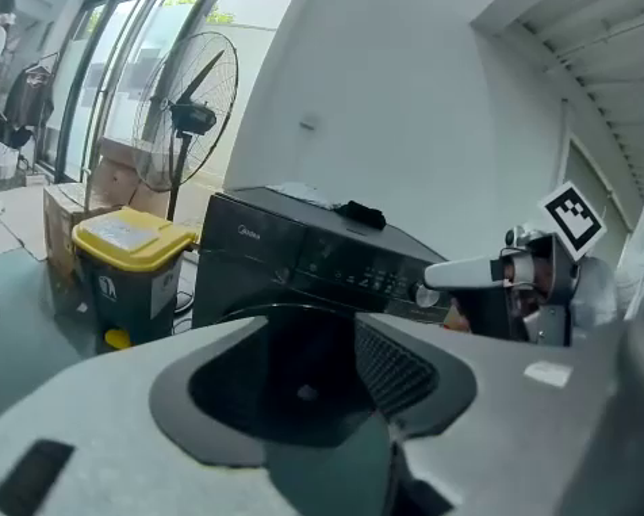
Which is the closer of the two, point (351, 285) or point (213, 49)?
point (351, 285)

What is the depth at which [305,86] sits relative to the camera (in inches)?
34.81

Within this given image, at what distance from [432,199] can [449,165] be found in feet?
0.792

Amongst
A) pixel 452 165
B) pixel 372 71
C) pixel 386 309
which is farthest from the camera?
pixel 452 165

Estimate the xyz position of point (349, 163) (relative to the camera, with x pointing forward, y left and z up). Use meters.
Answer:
(1.055, -0.162, 0.525)

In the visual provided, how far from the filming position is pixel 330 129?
0.983 meters

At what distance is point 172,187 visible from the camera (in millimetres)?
773

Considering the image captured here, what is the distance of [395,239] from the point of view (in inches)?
22.30

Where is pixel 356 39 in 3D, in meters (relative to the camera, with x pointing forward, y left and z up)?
(0.773, -0.230, 1.244)

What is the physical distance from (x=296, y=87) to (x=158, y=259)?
1098 millimetres

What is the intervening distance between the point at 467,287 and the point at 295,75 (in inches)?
50.38

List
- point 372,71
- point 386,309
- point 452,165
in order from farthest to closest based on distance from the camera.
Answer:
point 452,165 > point 372,71 > point 386,309

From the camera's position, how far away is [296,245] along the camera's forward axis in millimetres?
383

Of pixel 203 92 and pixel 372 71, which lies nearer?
pixel 203 92

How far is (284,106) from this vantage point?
3.033 feet

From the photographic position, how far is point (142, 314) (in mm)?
625

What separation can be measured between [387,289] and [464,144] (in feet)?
3.994

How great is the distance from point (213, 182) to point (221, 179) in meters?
0.070

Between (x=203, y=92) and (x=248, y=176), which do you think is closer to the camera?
(x=203, y=92)

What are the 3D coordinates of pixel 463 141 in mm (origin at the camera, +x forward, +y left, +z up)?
(1003, -899, 682)

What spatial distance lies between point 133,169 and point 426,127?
5.807 feet

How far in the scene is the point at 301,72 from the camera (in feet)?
2.794

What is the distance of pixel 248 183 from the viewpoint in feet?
3.535
